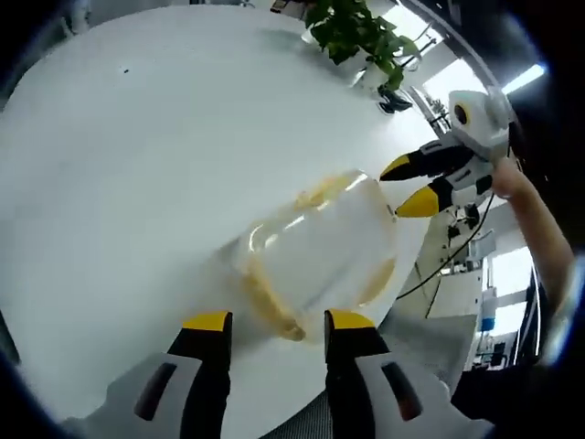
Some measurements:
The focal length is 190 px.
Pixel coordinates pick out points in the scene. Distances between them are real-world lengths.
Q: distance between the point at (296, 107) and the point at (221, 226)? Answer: 25.1 centimeters
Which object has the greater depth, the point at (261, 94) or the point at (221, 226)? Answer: the point at (261, 94)
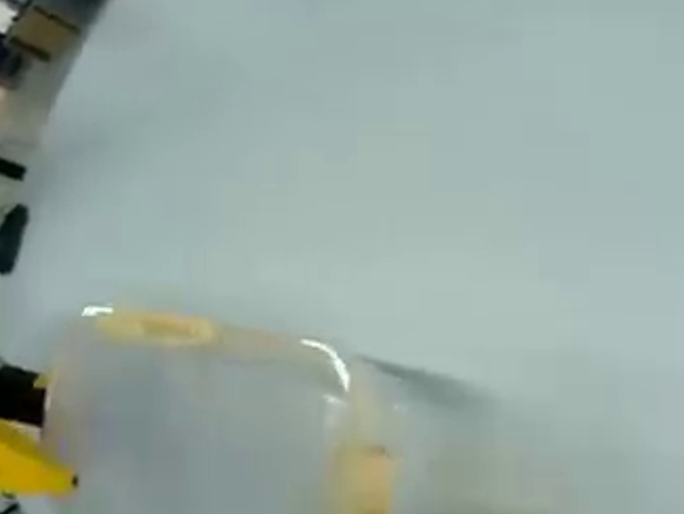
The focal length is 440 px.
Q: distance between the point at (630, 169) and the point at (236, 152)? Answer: 22.6 centimeters
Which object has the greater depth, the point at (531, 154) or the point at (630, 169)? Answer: the point at (531, 154)
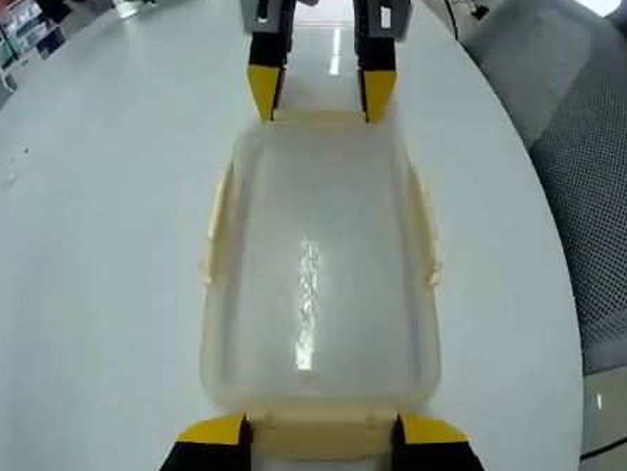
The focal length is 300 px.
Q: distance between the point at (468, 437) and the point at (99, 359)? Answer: 22.2 centimeters
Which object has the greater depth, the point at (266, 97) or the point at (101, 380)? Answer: the point at (266, 97)
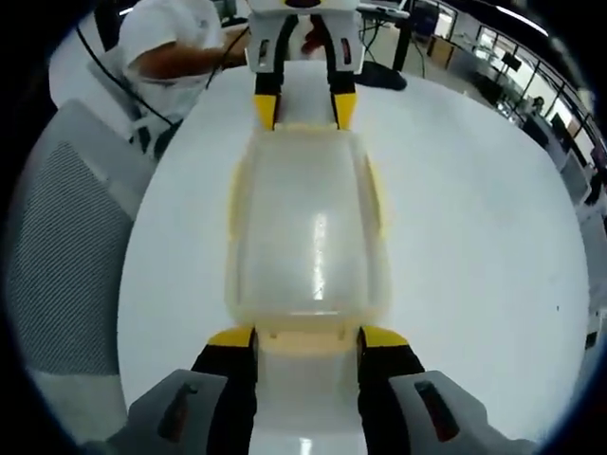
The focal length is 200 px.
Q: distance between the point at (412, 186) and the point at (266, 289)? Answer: 15.7 centimeters
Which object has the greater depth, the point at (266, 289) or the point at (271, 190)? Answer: the point at (271, 190)
